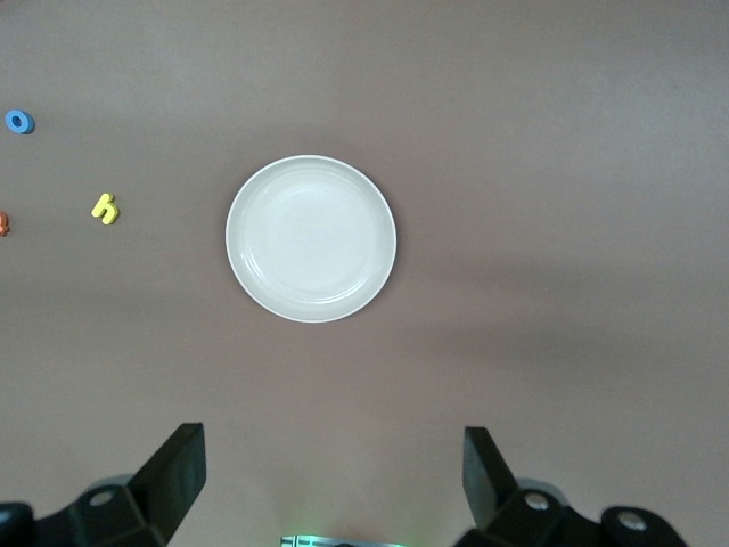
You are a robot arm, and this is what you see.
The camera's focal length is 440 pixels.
the plate at (310, 228) depth value - 531 mm
the plate at (310, 228) width estimate - 199 mm
